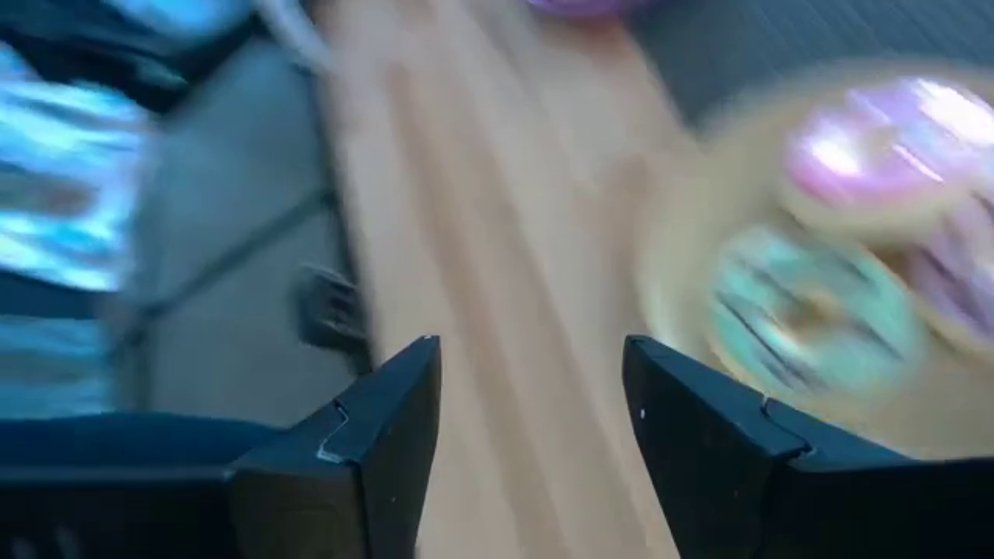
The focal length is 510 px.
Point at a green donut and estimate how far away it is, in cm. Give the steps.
Location: (816, 334)
Edge pixels: (805, 395), (830, 243)
Apparent size = sqrt((830 - 805)**2 + (395 - 243)**2) = 154 px
Physical size ~ 7.4 cm
Distance from the camera = focal length * physical size / apparent size = 510 * 7.4 / 154 = 24.5 cm
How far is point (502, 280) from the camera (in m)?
0.336
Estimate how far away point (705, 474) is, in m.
0.075
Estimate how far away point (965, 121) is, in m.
0.230
